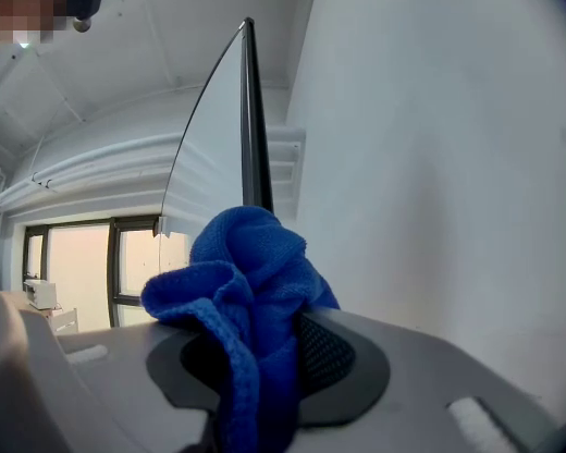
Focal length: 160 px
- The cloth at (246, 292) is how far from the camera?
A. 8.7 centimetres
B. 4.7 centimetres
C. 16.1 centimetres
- A. 8.7 centimetres
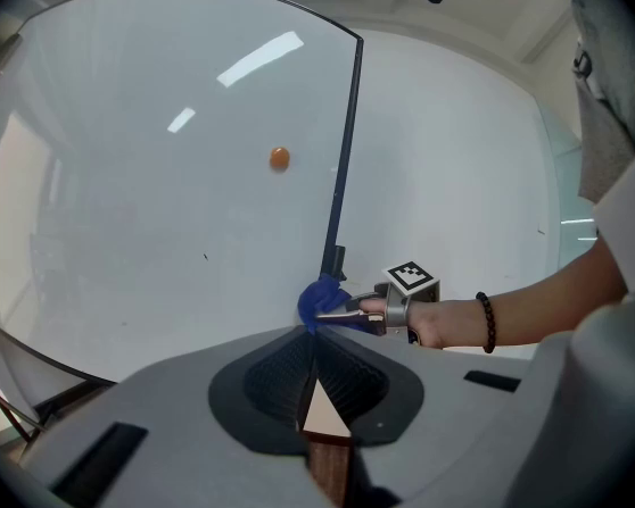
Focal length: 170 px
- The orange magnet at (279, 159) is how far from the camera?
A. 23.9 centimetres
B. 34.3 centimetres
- A. 23.9 centimetres
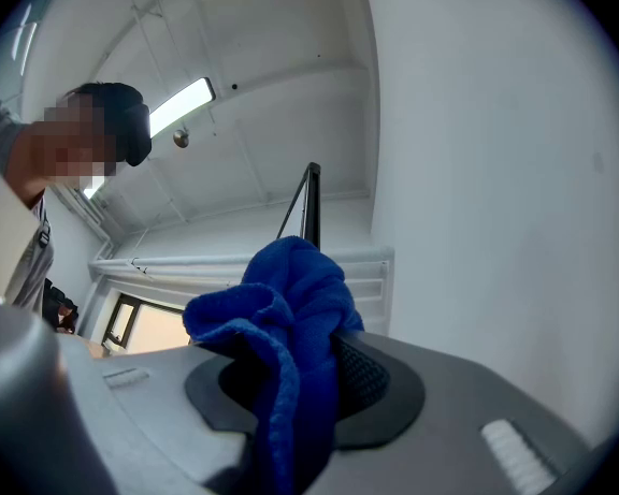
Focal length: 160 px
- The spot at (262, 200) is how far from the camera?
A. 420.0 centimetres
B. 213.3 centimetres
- B. 213.3 centimetres
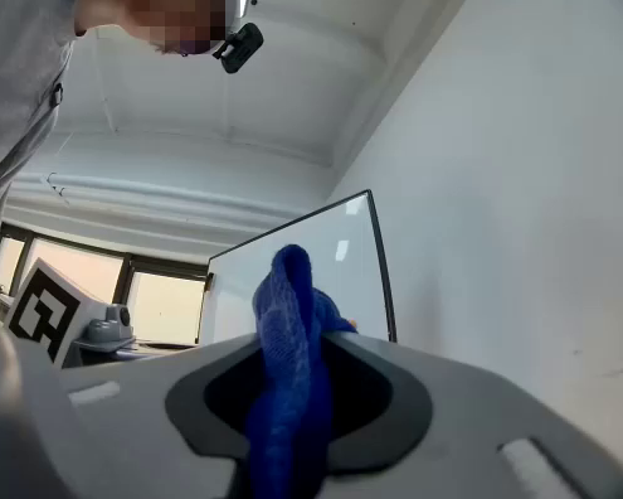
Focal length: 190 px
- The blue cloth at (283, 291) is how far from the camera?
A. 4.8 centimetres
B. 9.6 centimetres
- B. 9.6 centimetres
